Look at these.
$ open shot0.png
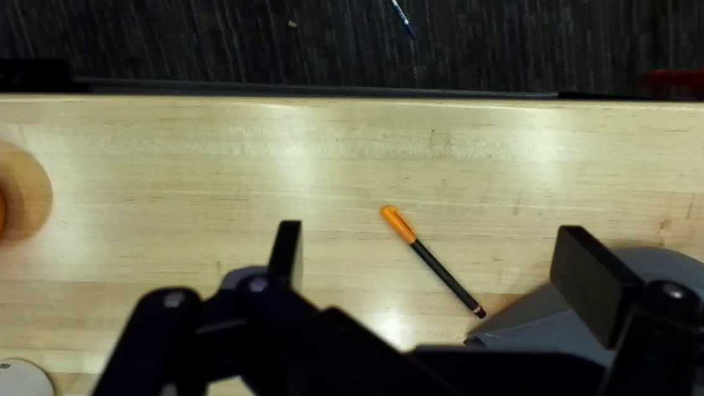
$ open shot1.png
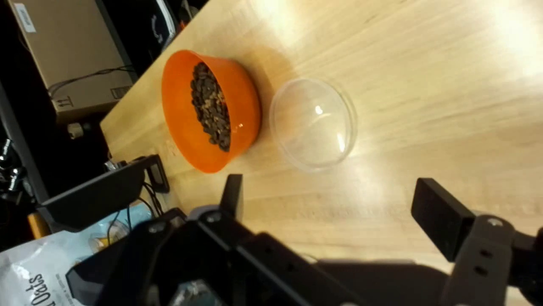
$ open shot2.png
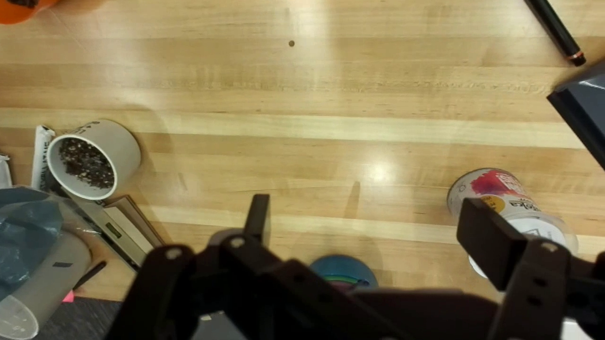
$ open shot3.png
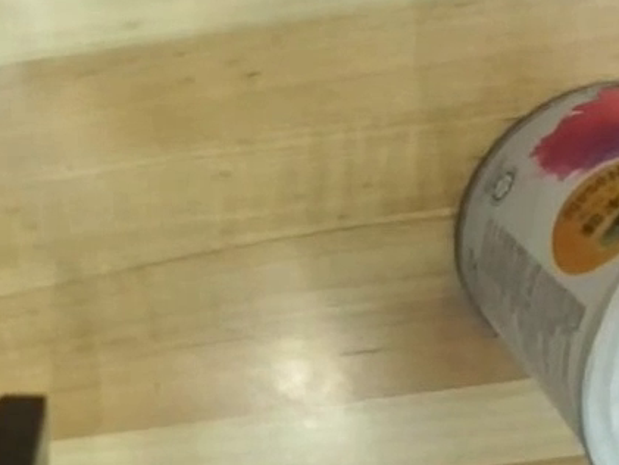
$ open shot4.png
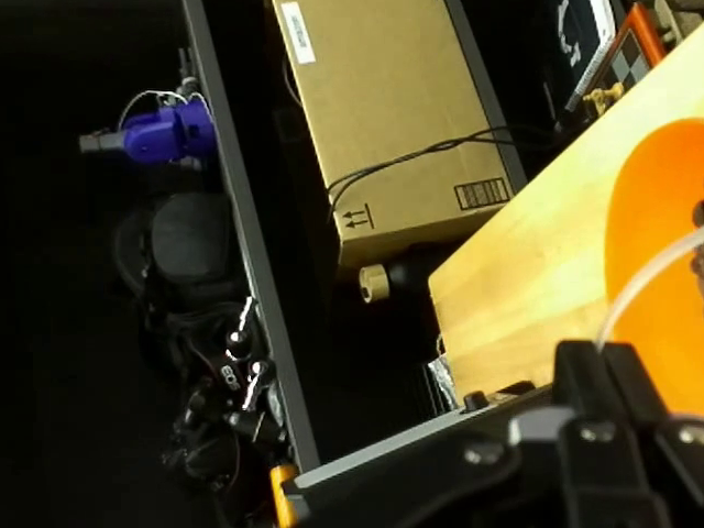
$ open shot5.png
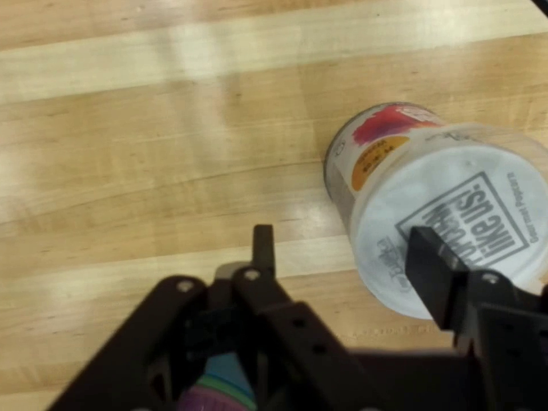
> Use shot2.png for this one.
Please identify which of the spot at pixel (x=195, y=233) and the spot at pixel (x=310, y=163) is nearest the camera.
Looks like the spot at pixel (x=310, y=163).
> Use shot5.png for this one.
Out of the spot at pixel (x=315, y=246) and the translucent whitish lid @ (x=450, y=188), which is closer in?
It looks like the translucent whitish lid @ (x=450, y=188) is nearer.
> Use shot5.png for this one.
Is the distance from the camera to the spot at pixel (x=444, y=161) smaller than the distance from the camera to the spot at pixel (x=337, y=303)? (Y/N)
Y
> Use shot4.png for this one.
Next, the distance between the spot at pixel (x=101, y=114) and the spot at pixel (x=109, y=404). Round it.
It's about 0.5 m.
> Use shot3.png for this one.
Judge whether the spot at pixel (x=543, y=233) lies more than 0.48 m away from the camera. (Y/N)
N
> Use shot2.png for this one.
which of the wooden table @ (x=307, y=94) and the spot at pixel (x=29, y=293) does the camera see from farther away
The spot at pixel (x=29, y=293) is deeper.
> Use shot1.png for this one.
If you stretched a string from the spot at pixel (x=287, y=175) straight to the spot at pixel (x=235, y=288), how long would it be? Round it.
Looks like 0.2 m.
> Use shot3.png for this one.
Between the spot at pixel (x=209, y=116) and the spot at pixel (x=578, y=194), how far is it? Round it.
Best guess: 0.1 m.
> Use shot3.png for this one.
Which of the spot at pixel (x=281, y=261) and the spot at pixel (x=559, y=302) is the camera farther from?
My answer is the spot at pixel (x=281, y=261).
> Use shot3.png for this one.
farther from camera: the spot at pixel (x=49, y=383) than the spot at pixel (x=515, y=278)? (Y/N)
Y
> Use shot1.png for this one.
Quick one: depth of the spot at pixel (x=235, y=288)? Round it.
That's 0.1 m.
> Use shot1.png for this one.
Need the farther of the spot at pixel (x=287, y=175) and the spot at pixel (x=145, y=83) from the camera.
The more distant is the spot at pixel (x=145, y=83).
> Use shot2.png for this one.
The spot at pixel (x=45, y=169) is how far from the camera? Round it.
0.4 m, roughly.
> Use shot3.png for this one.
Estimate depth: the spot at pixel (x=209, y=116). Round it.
0.3 m from the camera.
